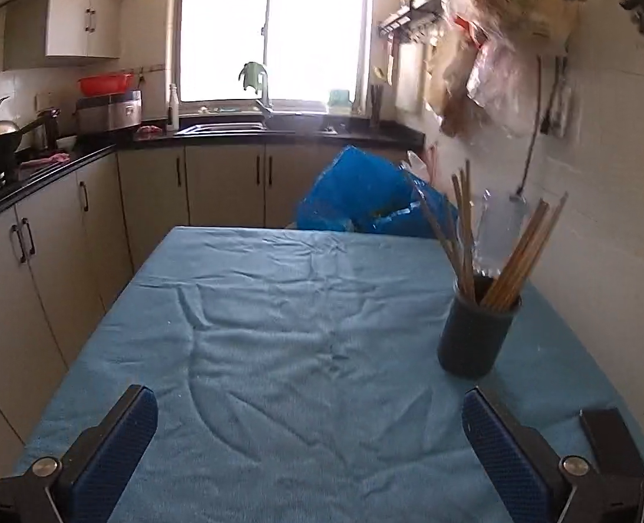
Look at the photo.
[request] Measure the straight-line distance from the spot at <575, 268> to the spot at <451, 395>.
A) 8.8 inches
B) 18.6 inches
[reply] B
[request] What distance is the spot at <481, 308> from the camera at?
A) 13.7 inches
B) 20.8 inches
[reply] A
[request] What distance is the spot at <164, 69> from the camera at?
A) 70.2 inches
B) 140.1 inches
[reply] A
